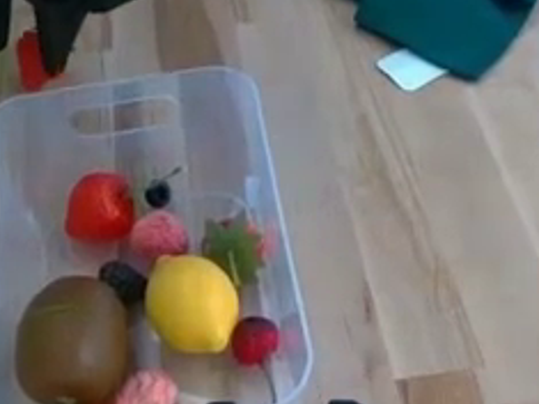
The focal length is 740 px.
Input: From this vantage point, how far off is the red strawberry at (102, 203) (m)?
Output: about 0.40 meters
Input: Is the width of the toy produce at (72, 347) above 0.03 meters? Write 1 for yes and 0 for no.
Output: 1
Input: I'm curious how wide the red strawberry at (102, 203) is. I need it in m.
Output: about 0.04 meters
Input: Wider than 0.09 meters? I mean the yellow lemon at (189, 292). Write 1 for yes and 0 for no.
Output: 0
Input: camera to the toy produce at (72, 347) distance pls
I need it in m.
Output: about 0.33 meters
